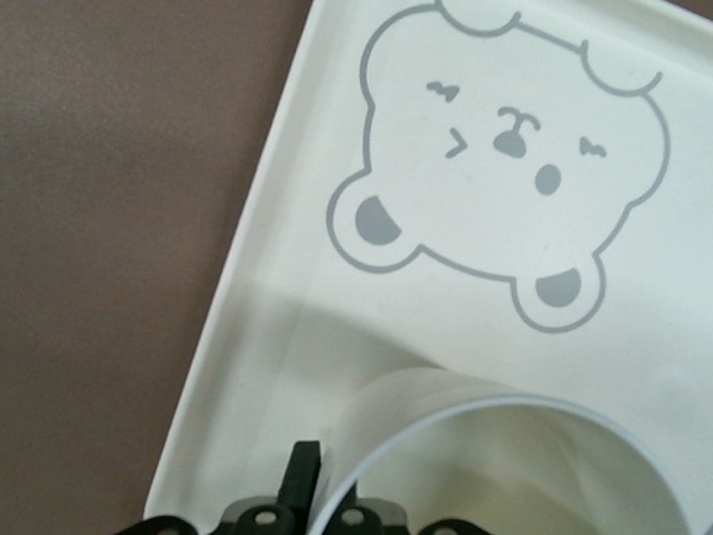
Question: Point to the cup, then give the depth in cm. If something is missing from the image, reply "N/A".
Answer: <531, 509>, 17.4 centimeters

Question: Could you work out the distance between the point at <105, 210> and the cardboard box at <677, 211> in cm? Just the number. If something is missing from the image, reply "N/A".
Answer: N/A

